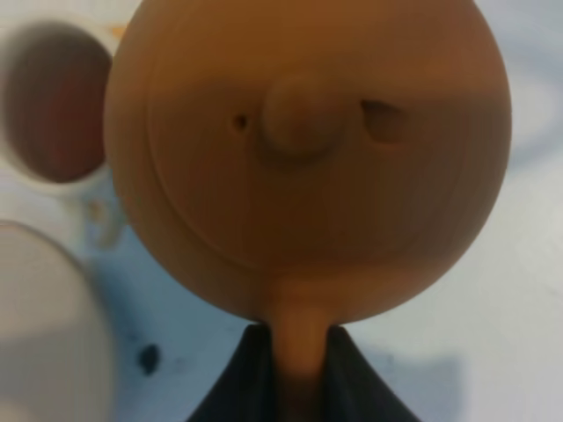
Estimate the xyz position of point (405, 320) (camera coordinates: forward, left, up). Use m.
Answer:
(0.189, -0.044, -0.040)

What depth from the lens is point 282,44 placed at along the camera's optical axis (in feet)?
0.297

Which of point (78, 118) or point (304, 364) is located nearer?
point (304, 364)

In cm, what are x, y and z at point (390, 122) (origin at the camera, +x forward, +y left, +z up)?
(9.3, -1.9, 1.5)

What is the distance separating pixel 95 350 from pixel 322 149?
146mm

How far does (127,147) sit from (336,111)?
0.039 metres

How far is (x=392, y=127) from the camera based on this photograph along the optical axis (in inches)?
3.66

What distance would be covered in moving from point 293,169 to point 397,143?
1.9 centimetres

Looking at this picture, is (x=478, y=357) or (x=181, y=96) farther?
(x=478, y=357)

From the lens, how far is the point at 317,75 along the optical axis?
90mm

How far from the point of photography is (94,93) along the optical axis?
175mm

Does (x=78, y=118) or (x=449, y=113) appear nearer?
(x=449, y=113)

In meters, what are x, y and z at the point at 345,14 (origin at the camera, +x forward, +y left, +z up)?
(0.090, -0.011, 0.032)

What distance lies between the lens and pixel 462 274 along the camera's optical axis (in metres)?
0.184

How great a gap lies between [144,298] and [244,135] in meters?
0.136

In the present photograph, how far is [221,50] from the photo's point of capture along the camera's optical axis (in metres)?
0.091

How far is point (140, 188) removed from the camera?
0.099 metres

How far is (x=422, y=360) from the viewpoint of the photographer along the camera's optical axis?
188 mm

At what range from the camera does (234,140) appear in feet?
0.304

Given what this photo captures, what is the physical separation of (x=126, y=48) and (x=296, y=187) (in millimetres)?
40
